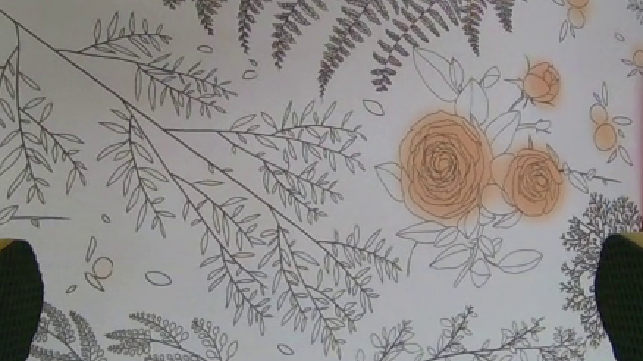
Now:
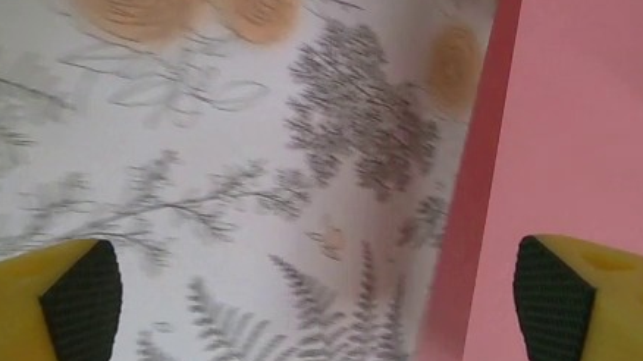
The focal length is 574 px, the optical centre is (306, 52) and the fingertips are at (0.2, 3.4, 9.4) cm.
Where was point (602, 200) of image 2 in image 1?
out of view
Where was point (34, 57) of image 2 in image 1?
[381, 233]
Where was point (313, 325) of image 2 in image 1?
out of view
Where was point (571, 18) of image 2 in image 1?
out of view
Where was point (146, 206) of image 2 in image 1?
[453, 351]
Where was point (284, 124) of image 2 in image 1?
[558, 286]
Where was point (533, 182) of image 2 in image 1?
out of view
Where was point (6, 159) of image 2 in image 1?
[363, 307]
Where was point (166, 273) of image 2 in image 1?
out of view
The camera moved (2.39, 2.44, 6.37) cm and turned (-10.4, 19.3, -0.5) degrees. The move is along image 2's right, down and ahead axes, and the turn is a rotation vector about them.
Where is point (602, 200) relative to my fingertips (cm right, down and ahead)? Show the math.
In image 1: out of view, so can't triangulate
Depth by eye ≈ 16.6 cm
Right of the camera = (x - centre x) * depth / focal length = (602 - 306) * 16.6 / 574 = 8.6 cm
Down from the camera = (y - centre y) * depth / focal length = (200 - 52) * 16.6 / 574 = 4.3 cm
Offset = (right, down, depth) - fingertips = (8.6, 4.3, 16.6) - (0.2, 3.4, 9.4) = (8.4, 0.9, 7.2) cm
Is that point where the fingertips would close? no
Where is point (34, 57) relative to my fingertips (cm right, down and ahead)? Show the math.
In image 1: (381, 233)
Lens distortion: small
Corrected for the turn = (381, 233) rotated by (10.4, -19.3, 0.5) degrees = (185, 124)
Shift in x = 185 - 34 = 151 px
Pixels from centre = 185 - 306 = -121 px
Depth = (focal length * move right - pixels from centre * move ahead) / shift = (574 * 2.39 - (-121) * 6.37) / 151 = (1371.86 - (-770.77)) / 151 = 2142.63 / 151 = 14.2 cm
Right of the camera = (x - centre x) * depth / focal length = (34 - 306) * 14.2 / 574 = -6.7 cm
Down from the camera = (y - centre y) * depth / focal length = (57 - 52) * 14.2 / 574 = 0.1 cm
Offset = (right, down, depth) - fingertips = (-6.7, 0.1, 14.2) - (0.2, 3.4, 9.4) = (-6.9, -3.3, 4.8) cm
Is that point where the fingertips would close? no
